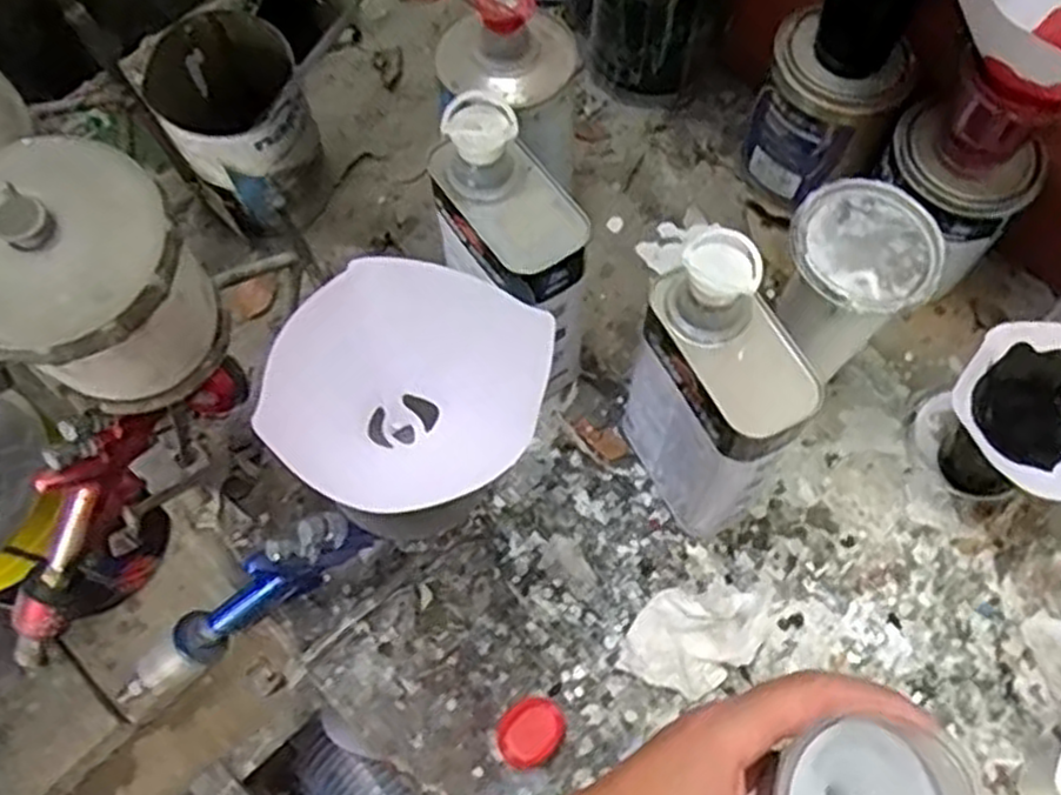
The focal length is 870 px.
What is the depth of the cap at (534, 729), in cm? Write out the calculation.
Opposite edges: (530, 696), (530, 770)
Physical span ≈ 4.8 cm
Apparent span = 770 - 696 = 74 px
Distance = focal length * physical span / apparent span = 870 * 4.8 / 74 = 56.4 cm
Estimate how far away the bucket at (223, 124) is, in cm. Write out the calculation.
Opposite edges: (179, 21), (312, 221)
Physical span ≈ 18.7 cm
Apparent span = sqrt((312 - 179)^2 + (221 - 21)^2) = 240 px
Distance = focal length * physical span / apparent span = 870 * 18.7 / 240 = 67.8 cm
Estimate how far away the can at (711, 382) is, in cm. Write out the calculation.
Opposite edges: (707, 226), (707, 538)
Physical span ≈ 20.0 cm
Apparent span = 538 - 226 = 312 px
Distance = focal length * physical span / apparent span = 870 * 20.0 / 312 = 55.8 cm
